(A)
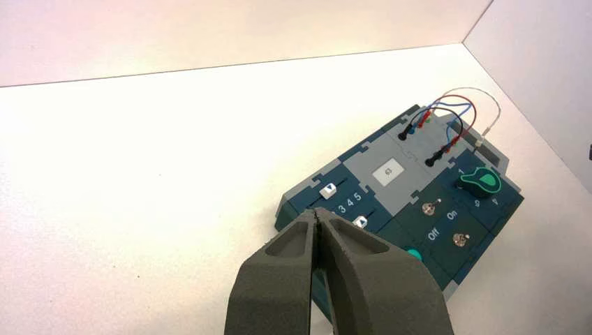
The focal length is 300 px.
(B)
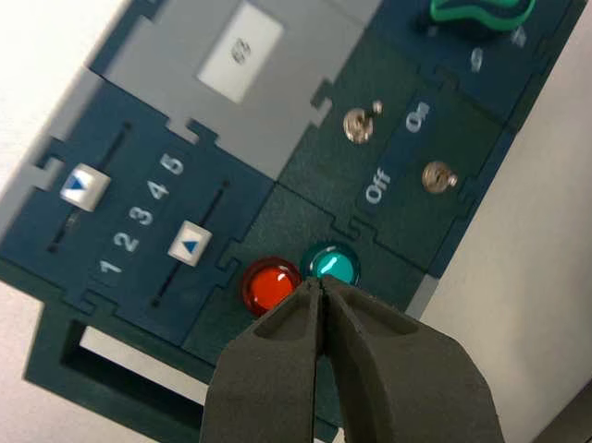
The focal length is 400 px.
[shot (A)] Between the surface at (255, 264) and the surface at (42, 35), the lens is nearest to the surface at (255, 264).
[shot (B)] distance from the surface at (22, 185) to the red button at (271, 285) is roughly five inches
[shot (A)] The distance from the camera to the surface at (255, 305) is three inches.
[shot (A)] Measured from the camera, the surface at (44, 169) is sixteen inches away.
